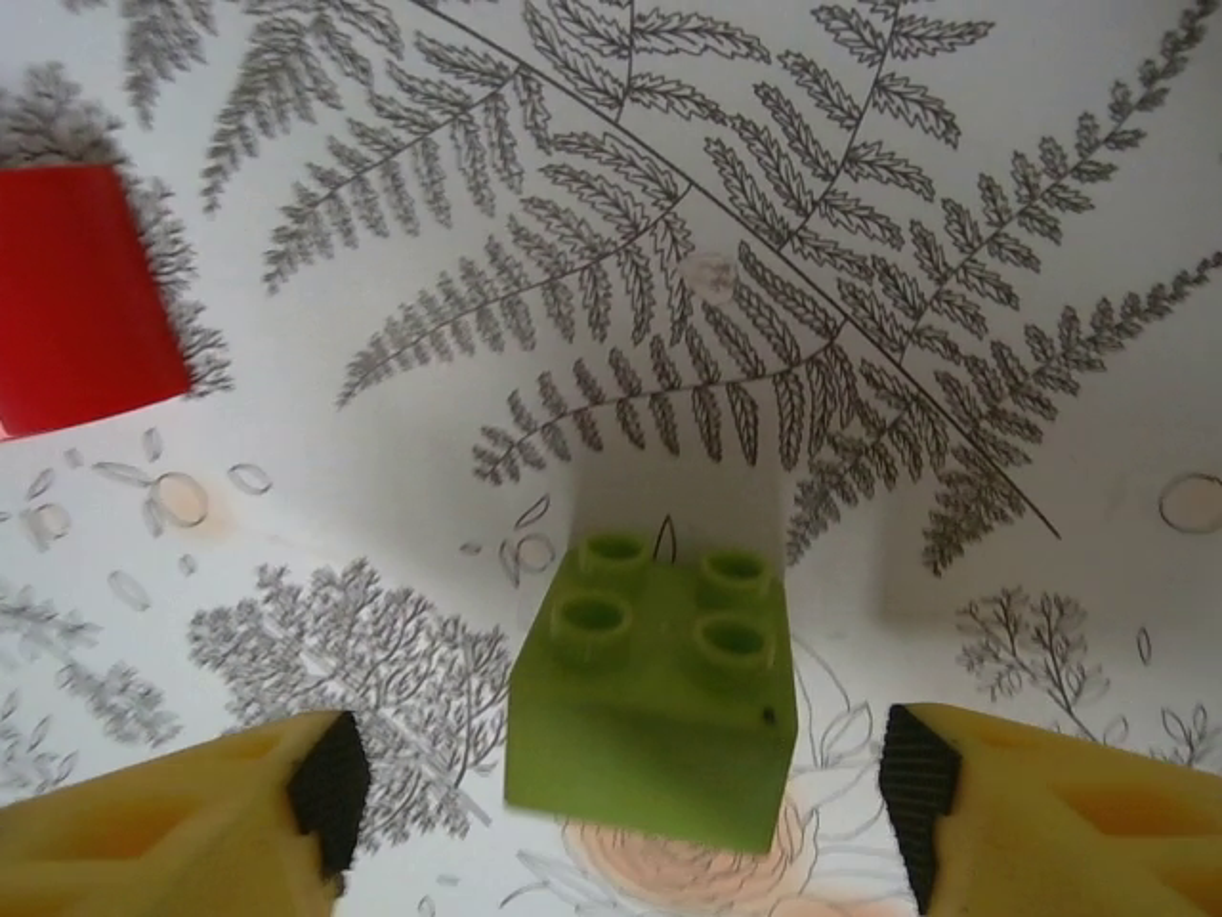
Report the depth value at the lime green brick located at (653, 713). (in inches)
3.1 inches

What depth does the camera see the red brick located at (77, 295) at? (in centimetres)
9.5 centimetres

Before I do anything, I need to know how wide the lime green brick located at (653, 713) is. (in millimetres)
31 millimetres

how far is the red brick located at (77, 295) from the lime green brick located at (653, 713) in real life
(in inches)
3.5 inches

